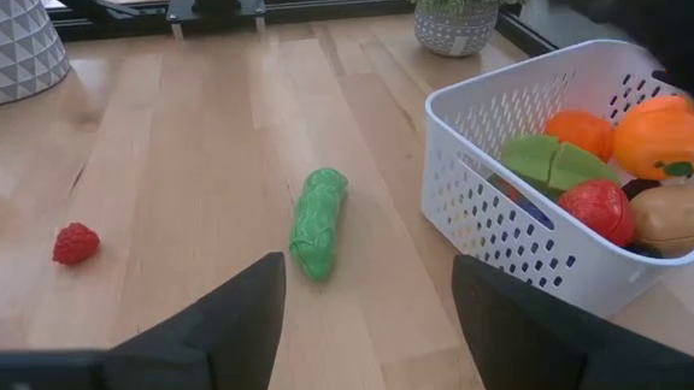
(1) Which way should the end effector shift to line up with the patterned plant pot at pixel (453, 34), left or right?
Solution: right
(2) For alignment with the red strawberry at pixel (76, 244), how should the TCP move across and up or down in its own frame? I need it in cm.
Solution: 17.7 to the left, then 5.2 down
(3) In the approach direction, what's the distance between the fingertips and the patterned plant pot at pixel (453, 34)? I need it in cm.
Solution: 38.1
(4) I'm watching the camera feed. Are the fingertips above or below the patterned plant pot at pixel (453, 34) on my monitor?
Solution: below
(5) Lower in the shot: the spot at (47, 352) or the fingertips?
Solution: the spot at (47, 352)
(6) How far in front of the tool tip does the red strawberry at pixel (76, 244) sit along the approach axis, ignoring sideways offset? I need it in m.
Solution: 0.128
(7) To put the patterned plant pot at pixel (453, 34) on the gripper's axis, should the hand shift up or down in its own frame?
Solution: up
